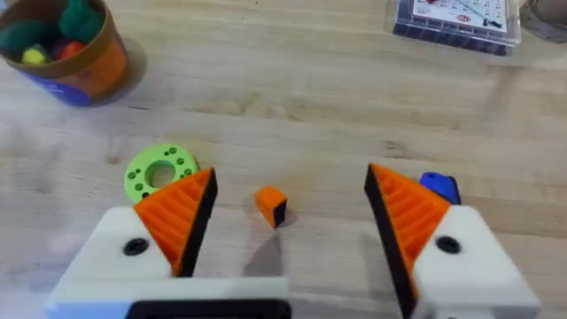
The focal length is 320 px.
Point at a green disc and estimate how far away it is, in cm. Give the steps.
Pixel: (162, 155)
Edge pixels: (124, 184), (186, 151)
Apparent size = √((186 − 124)² + (184 − 151)²) = 70 px
True size ≈ 8.4 cm
Depth = focal length × true size / apparent size = 320 × 8.4 / 70 = 38.4 cm
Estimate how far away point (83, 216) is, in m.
0.399
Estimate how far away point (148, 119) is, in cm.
46.1
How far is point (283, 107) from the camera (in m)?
0.475
